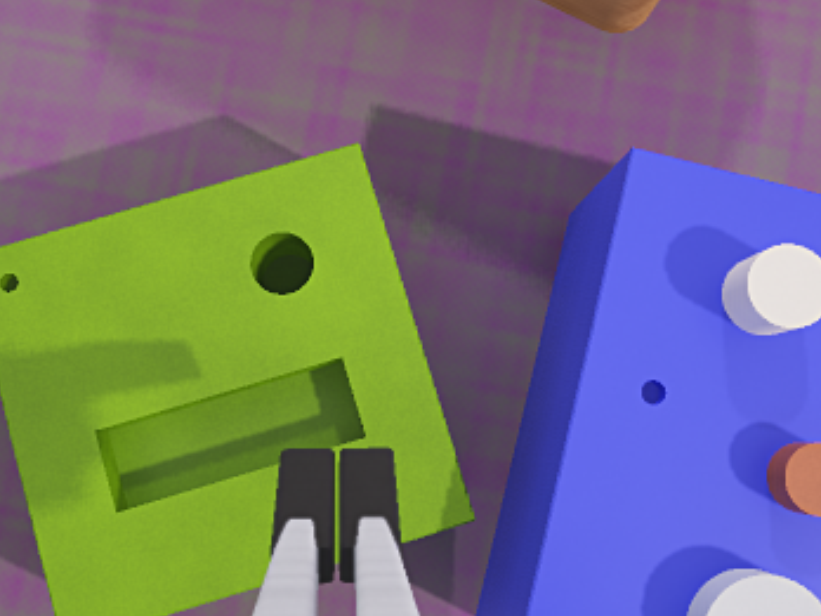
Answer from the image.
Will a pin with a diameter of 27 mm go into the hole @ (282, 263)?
No.
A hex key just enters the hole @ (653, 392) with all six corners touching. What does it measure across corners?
5 mm.
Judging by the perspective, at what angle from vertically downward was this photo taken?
8 deg.
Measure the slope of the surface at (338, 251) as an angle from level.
0 deg.
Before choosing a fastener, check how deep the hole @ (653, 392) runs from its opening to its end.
4 mm.
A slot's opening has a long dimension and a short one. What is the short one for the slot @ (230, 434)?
19 mm.
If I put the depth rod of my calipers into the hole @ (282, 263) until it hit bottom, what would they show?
28 mm.
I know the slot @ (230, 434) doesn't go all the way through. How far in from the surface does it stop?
11 mm.
